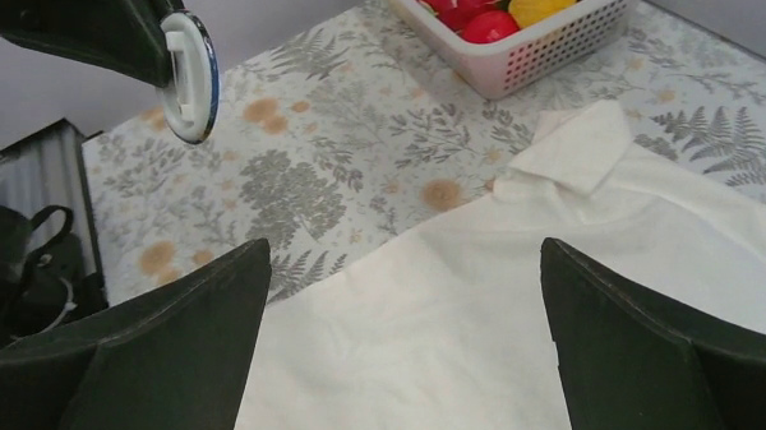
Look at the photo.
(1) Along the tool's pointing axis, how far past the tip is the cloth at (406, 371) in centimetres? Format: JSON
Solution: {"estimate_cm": 6.2}
